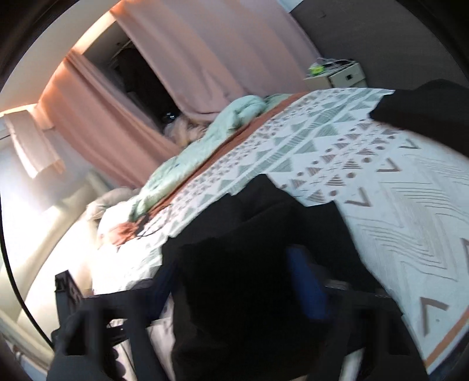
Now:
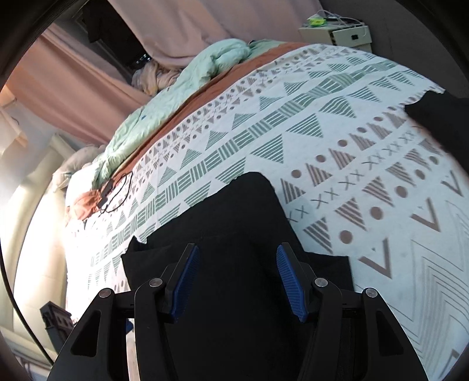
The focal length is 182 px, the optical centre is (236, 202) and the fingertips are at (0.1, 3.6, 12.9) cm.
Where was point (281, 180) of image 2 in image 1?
[291, 179]
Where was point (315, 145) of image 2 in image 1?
[311, 156]
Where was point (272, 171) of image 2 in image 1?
[284, 177]
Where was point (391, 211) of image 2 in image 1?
[360, 171]
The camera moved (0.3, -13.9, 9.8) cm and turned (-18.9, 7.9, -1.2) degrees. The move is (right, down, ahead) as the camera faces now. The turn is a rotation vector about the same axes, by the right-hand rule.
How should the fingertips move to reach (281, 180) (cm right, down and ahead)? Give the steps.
Match in image 1: (291, 179)
Lens distortion: small
Without the rotation = (291, 179) rotated by (18.9, -7.9, 1.2) degrees = (270, 116)
Disparity in y = 116 - 180 = -64 px
Pixels from centre = 116 - 202 = -86 px
Depth = (focal length * move down - pixels from centre * move ahead) / disparity = (182 * (-13.9) - (-86) * 9.8) / (-64) = (-2529.8 - (-842.8)) / (-64) = -1687 / (-64) = 26.4 cm
Right of the camera = (x - centre x) * depth / focal length = (281 - 236) * 26.4 / 182 = 6.5 cm
Down from the camera = (y - centre y) * depth / focal length = (180 - 202) * 26.4 / 182 = -3.2 cm
From the fingertips = (right, down, depth) - fingertips = (6.5, -3.2, 26.4) - (0.1, 3.6, 12.9) = (6.4, -6.8, 13.5) cm
Between the fingers? no
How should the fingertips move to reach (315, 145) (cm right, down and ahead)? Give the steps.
Match in image 1: (311, 156)
Lens distortion: significant, but it mostly cancels in the depth
Without the rotation = (311, 156) rotated by (18.9, -7.9, 1.2) degrees = (293, 89)
Disparity in y = 89 - 145 = -56 px
Pixels from centre = 89 - 202 = -113 px
Depth = (focal length * move down - pixels from centre * move ahead) / disparity = (182 * (-13.9) - (-113) * 9.8) / (-56) = (-2529.8 - (-1107.4)) / (-56) = -1422.4 / (-56) = 25.4 cm
Right of the camera: about 12.3 cm
Down from the camera: about -8.9 cm
From the fingertips = (right, down, depth) - fingertips = (12.3, -8.9, 25.4) - (0.1, 3.6, 12.9) = (12.2, -12.5, 12.5) cm
Between the fingers? no
